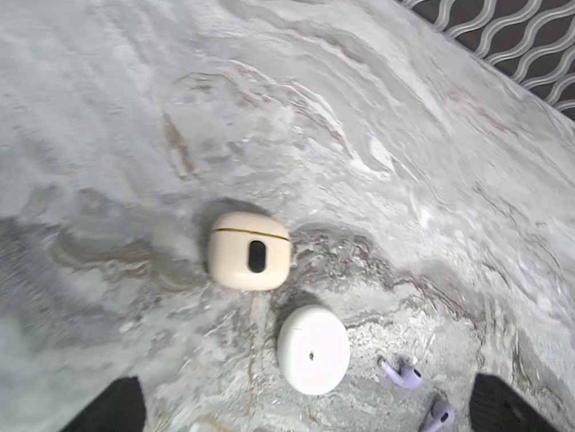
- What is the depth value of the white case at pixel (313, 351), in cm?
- about 24.2 cm
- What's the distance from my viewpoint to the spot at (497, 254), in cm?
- about 38.3 cm
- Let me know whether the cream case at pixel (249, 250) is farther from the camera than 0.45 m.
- no
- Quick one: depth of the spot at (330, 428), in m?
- about 0.255 m
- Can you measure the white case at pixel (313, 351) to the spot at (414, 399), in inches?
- about 4.1 in
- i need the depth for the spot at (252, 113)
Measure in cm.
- about 30.2 cm
